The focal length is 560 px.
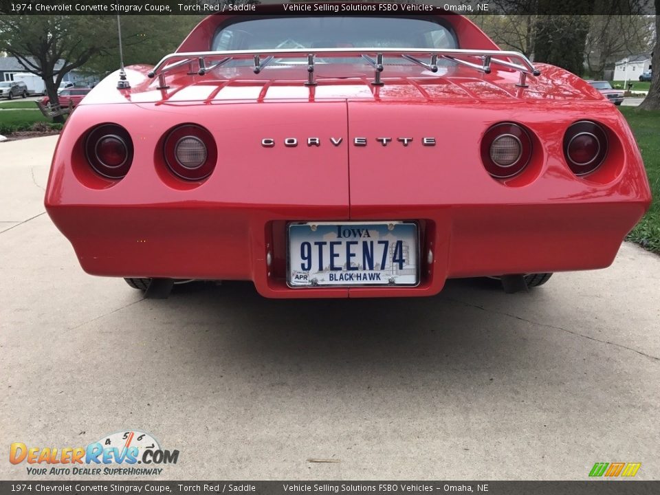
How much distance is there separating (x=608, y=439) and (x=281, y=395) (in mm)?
1135

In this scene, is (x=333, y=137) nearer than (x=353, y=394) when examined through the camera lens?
Yes

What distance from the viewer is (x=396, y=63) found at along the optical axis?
2.62 meters

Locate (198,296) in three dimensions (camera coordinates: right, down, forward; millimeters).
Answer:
(-733, 274, 3113)

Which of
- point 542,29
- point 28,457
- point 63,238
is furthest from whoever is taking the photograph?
point 542,29

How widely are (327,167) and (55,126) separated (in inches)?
631

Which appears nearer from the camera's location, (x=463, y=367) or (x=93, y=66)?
(x=463, y=367)

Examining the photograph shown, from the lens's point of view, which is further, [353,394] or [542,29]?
[542,29]

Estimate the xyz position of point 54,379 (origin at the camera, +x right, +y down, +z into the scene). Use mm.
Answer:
(-1107, 529, 2248)

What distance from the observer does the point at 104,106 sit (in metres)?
1.90

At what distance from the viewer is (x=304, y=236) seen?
188 cm

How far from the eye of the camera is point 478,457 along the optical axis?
5.77ft

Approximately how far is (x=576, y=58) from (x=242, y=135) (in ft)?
66.0

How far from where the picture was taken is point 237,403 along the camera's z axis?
6.76 ft

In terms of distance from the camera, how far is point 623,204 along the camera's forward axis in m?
1.82

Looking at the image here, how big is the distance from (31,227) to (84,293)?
6.18 ft

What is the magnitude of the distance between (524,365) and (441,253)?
80cm

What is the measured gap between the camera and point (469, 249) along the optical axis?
1877mm

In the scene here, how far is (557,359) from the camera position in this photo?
7.82 ft

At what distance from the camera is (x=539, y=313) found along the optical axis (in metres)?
2.87

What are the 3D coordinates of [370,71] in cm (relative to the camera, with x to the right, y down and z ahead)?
(17, -75, 238)

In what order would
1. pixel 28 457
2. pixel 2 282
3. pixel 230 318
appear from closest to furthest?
pixel 28 457 < pixel 230 318 < pixel 2 282

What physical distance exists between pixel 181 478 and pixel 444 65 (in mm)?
2060
